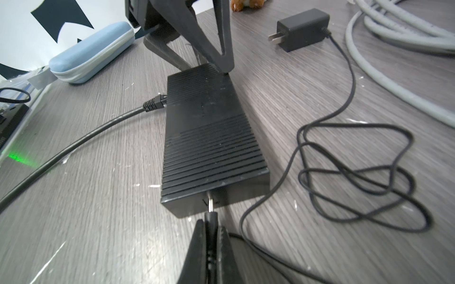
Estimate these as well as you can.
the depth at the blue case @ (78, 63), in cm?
28.2cm
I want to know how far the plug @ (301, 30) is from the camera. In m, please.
0.187m
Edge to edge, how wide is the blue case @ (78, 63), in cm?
6.3cm
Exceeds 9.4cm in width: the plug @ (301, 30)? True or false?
false
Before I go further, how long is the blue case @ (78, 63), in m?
0.170m
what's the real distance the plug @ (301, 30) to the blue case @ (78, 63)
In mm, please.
358mm
